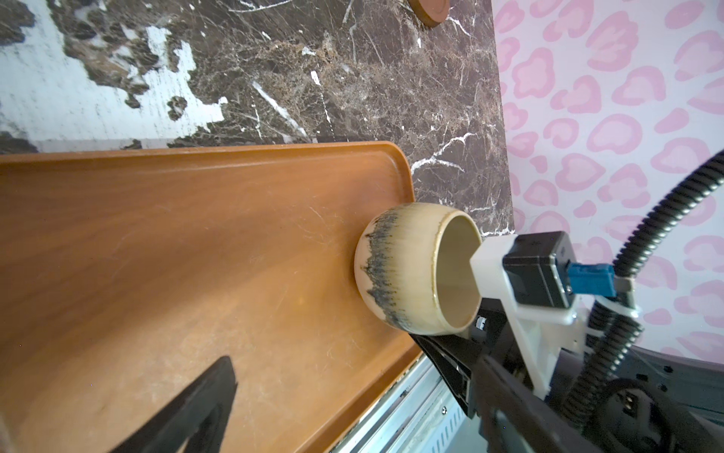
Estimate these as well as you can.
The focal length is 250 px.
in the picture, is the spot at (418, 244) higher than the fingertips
yes
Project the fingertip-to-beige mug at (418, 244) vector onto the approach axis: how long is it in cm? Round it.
9
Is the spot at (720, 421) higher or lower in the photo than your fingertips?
lower
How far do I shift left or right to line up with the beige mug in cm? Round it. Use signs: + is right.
5
